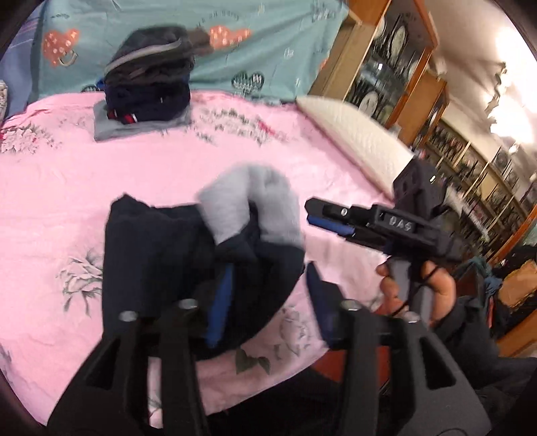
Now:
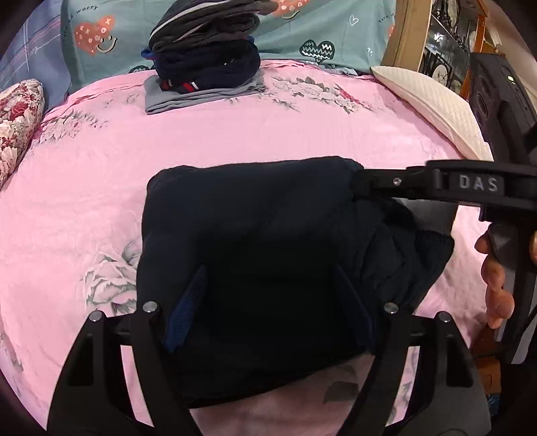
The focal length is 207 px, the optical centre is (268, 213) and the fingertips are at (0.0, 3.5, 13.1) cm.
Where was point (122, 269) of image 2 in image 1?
[87, 268]
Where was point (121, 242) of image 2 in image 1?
[84, 249]
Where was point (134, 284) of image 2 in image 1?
[97, 277]
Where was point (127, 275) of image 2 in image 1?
[91, 271]
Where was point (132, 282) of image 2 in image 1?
[95, 276]
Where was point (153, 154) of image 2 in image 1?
[103, 181]
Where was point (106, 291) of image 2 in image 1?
[77, 283]
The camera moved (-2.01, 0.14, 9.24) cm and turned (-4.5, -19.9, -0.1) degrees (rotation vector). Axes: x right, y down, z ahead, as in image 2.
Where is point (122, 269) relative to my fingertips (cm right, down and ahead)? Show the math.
Match in image 1: (87, 268)
Lens distortion: too large to triangulate
Depth ≈ 13.0 cm
Right of the camera ≈ -11.6 cm
Down from the camera ≈ 4.4 cm
From the fingertips = (right, down, depth) − fingertips = (-11.6, 4.4, 13.0) − (0.0, 3.5, 13.1) = (-11.6, 0.9, -0.1) cm
Would closing now pinch that exact spot? no
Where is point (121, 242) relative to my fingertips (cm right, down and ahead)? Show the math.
Match in image 1: (84, 249)
Lens distortion: too large to triangulate
Depth ≈ 14.7 cm
Right of the camera ≈ -12.9 cm
Down from the camera ≈ 2.5 cm
From the fingertips = (right, down, depth) − fingertips = (-12.9, 2.5, 14.7) − (0.0, 3.5, 13.1) = (-12.9, -1.0, 1.6) cm
Would closing now pinch that exact spot? no
